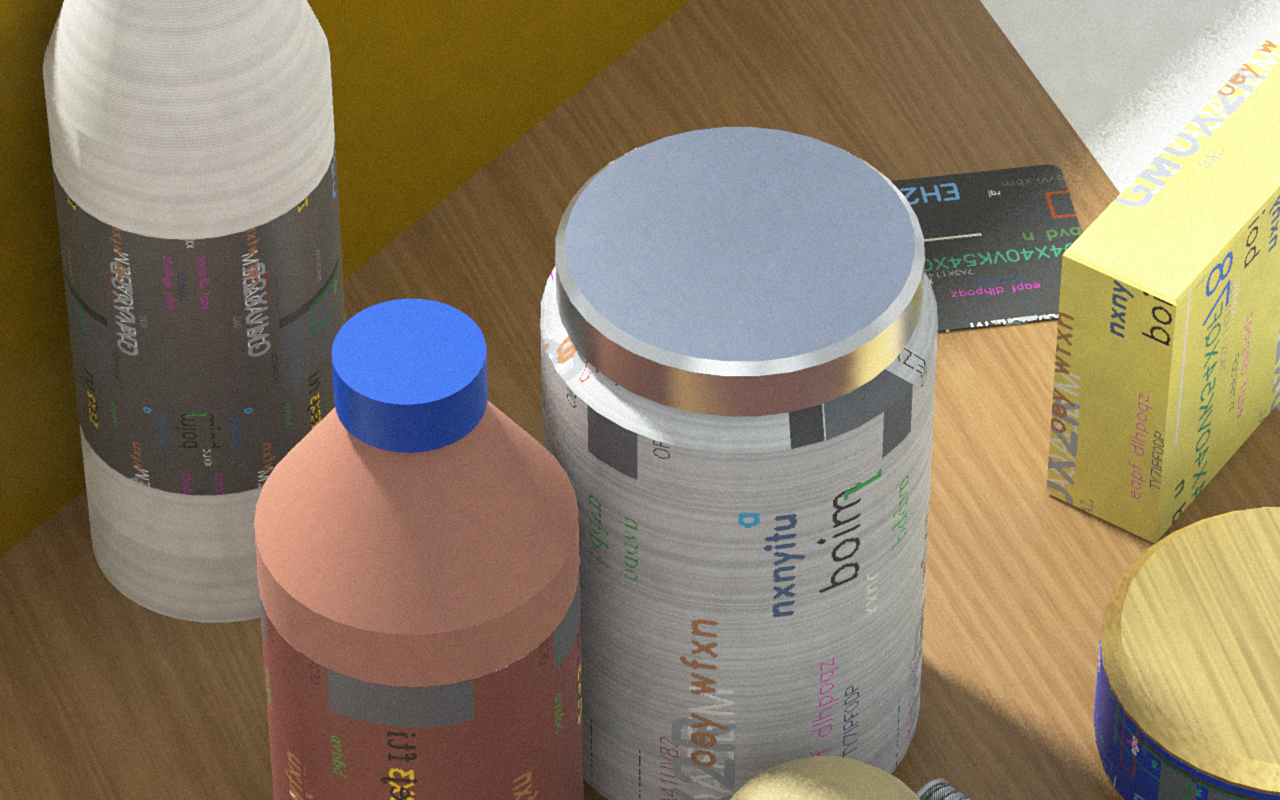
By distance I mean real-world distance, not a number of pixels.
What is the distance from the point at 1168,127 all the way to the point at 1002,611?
0.17 m

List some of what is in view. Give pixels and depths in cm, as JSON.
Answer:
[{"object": "box", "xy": [1174, 316], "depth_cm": 116.9}]

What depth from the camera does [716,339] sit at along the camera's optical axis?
1.06 m

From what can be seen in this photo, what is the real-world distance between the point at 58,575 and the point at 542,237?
15.6 cm

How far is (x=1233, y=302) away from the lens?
119.7 cm

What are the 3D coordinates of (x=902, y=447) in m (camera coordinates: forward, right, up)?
(1.091, 0.053, -0.010)

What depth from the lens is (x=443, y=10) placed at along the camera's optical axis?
1.26 meters

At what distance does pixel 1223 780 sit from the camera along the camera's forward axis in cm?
112.5

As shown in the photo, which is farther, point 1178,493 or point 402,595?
point 1178,493

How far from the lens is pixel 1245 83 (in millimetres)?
1219

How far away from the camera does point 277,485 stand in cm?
107.4

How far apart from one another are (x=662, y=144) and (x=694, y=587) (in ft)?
0.30

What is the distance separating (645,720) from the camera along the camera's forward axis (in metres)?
1.13

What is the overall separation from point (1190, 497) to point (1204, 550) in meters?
0.06

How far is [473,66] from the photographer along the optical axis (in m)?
1.29

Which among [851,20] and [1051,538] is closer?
[1051,538]

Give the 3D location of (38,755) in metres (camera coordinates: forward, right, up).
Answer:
(1.173, -0.131, -0.077)
